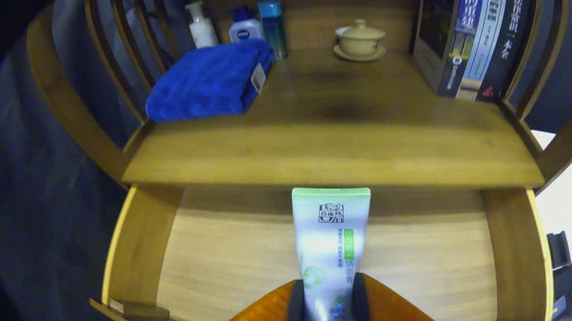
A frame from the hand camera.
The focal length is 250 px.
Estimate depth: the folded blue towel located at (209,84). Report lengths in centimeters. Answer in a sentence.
The distance from the camera to the folded blue towel located at (209,84) is 30.3 centimeters.
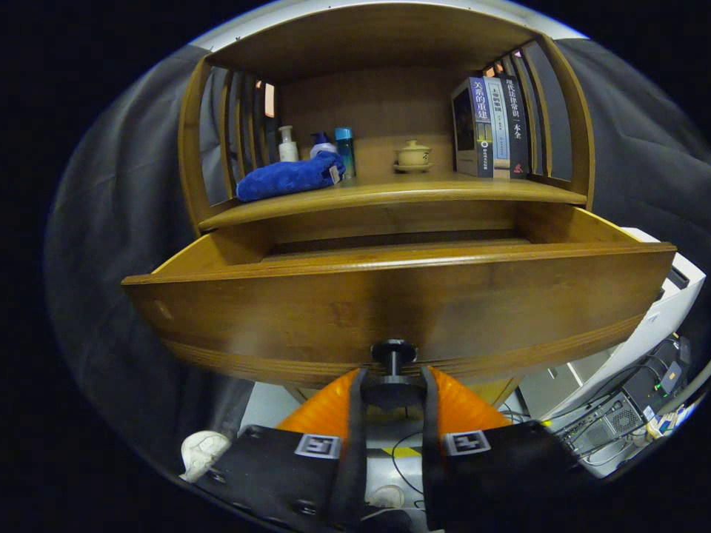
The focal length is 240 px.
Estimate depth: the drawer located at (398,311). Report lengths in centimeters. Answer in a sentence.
The distance from the camera to the drawer located at (398,311) is 12.6 centimeters.
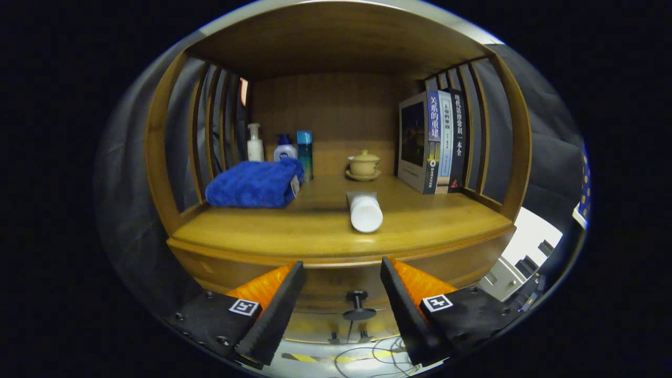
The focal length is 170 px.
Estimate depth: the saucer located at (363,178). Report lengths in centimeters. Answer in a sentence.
The distance from the camera to the saucer located at (363,178) is 41.1 centimeters.
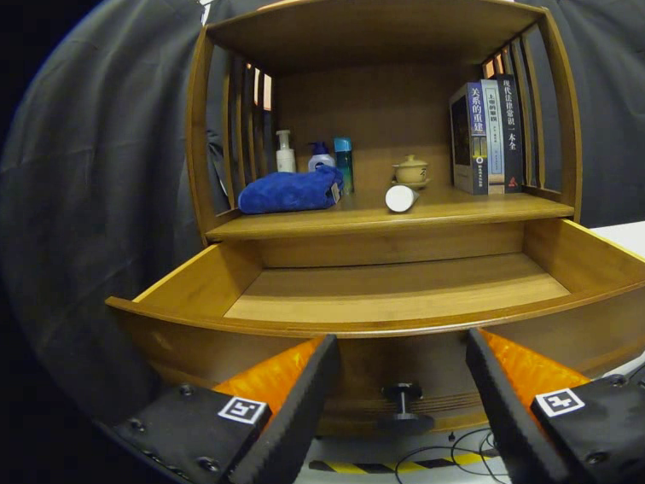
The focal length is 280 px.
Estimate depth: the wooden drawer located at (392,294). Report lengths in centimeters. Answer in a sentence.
The distance from the camera to the wooden drawer located at (392,294) is 38.2 centimeters.
